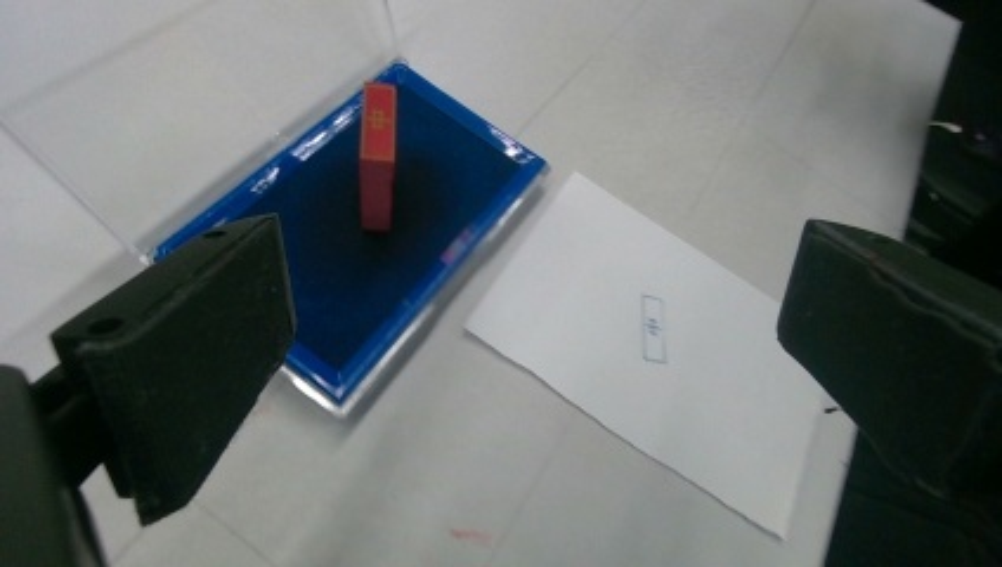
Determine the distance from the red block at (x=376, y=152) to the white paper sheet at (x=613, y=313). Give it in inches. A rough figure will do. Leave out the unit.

5

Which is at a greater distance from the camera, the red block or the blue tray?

blue tray

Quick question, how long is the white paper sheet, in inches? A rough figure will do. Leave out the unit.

6

